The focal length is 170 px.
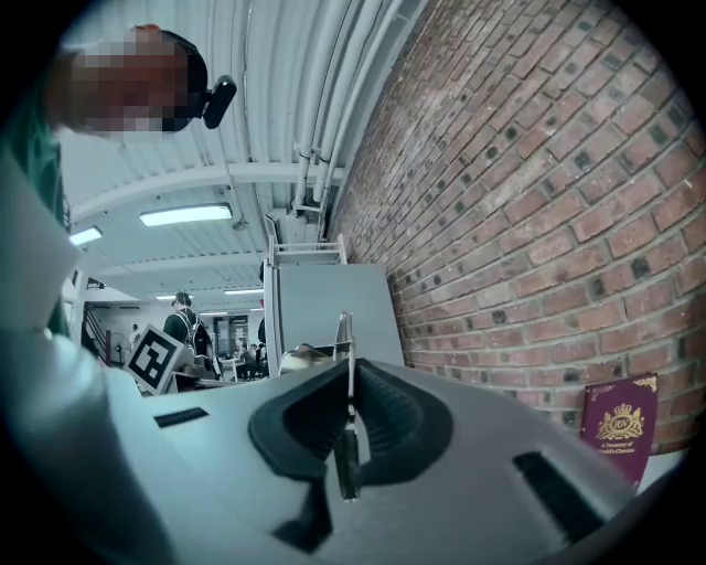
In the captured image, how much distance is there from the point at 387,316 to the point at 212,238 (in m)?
3.206

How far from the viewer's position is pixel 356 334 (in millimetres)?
655

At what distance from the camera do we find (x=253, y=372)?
4.255 meters

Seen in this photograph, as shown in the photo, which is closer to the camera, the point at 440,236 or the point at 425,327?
the point at 440,236

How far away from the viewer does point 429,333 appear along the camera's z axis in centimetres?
62.3

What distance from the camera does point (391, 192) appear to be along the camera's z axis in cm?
81.2

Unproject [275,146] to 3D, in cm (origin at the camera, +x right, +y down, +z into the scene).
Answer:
(-78.7, -130.5, 129.1)

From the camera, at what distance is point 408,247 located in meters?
0.725

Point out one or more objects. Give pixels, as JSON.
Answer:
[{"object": "thin blade", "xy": [345, 342]}]

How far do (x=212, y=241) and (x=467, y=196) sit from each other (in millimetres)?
3509

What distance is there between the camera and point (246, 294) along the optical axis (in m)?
3.572

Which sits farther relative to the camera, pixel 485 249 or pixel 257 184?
pixel 257 184

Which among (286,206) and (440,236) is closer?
(440,236)

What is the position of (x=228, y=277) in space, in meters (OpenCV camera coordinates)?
(-2.883, -0.009, 3.268)

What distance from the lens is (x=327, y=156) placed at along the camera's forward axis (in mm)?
1141

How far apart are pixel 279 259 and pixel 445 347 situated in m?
1.279

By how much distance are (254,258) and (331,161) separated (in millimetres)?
2652

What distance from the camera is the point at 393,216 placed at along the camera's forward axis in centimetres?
81.6
